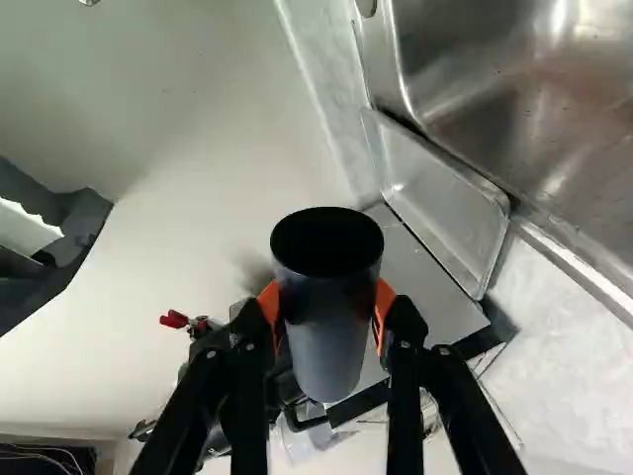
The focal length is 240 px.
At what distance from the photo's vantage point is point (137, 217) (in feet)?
1.58

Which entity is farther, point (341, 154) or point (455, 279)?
point (341, 154)

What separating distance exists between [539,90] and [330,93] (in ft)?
0.98

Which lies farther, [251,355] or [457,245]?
[457,245]

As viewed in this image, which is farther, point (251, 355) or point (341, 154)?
point (341, 154)

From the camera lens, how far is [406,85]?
318 mm

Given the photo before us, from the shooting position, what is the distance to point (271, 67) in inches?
15.22

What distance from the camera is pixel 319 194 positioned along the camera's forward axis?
1.928 ft

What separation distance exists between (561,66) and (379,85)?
22.9 centimetres

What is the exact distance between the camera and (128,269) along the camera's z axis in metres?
0.56

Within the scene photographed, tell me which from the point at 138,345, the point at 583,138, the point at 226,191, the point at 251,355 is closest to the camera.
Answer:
the point at 251,355

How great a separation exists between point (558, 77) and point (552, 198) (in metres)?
0.19

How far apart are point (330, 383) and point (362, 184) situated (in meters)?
0.48

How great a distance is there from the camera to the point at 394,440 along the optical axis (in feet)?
0.28

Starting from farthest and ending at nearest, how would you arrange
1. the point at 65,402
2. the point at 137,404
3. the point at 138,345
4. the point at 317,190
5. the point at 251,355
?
the point at 137,404 > the point at 65,402 > the point at 138,345 > the point at 317,190 > the point at 251,355

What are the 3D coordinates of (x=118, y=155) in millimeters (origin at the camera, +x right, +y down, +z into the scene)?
(-356, -157, 400)

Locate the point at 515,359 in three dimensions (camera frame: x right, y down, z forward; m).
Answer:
(0.332, 0.196, 0.407)

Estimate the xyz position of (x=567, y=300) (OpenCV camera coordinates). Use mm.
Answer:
(243, 53, 232)

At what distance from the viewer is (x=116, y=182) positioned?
1.398ft

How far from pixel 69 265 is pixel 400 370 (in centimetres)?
44.5

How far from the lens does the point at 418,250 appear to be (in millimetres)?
477

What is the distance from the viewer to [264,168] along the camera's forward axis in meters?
0.50

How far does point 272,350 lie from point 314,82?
43.0 cm
